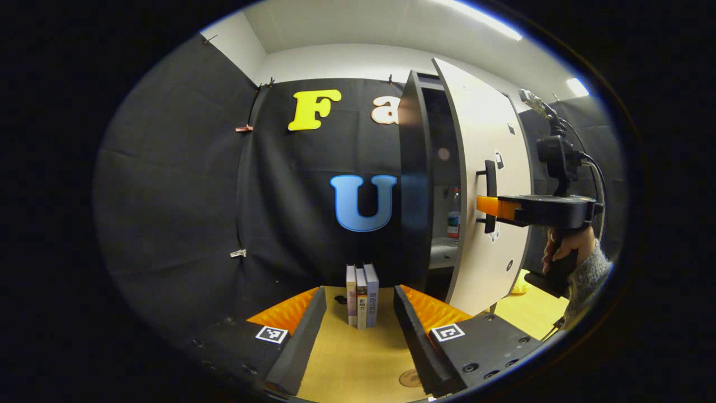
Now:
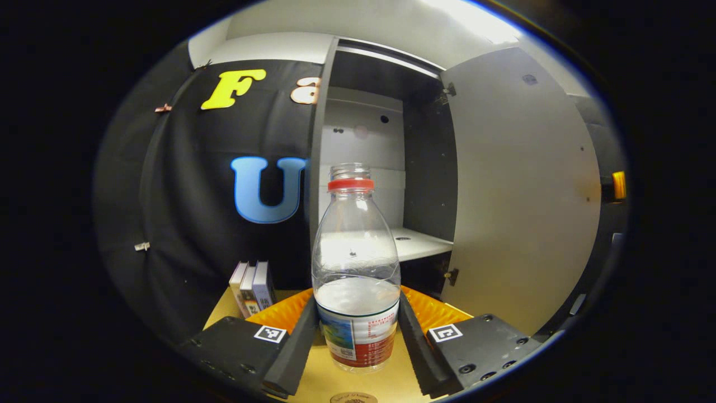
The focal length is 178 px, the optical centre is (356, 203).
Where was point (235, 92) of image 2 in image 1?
[318, 113]
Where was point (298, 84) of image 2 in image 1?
[375, 103]
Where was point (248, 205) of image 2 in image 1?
[348, 217]
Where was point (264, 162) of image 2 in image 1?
[360, 180]
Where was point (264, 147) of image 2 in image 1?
[358, 166]
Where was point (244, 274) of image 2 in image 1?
[356, 274]
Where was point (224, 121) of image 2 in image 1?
[316, 142]
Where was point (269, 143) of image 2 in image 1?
[362, 162]
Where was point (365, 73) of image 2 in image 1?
[442, 103]
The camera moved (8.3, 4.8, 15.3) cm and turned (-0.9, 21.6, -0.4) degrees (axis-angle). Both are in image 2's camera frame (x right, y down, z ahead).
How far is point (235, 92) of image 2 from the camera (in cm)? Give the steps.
Same point in image 1: (318, 113)
Lens distortion: too large to triangulate
Depth ≈ 55.2 cm
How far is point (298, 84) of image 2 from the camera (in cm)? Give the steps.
Same point in image 1: (375, 103)
Lens distortion: too large to triangulate
Depth ≈ 71.3 cm
